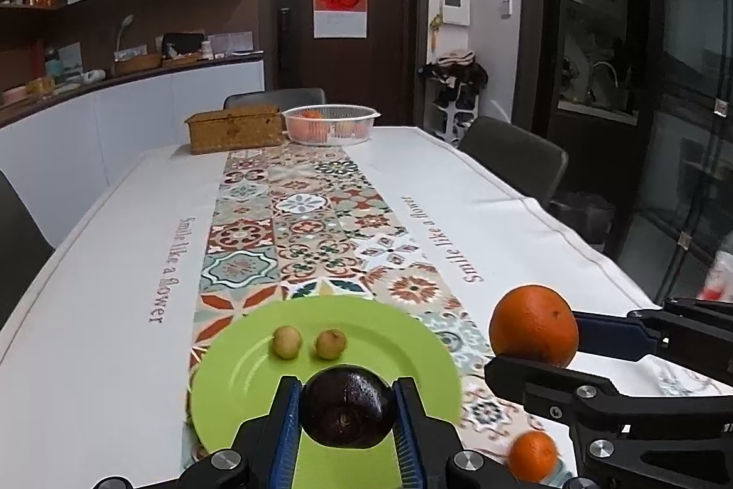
The range from the camera to the plum is 10 cm.
In reality, the plum is 3 cm wide.
Comparing how far the tiled floral runner and the smooth lime-green plate are from the camera, the nearer is the smooth lime-green plate.
In this image, the depth of the woven box is roughly 92 cm.
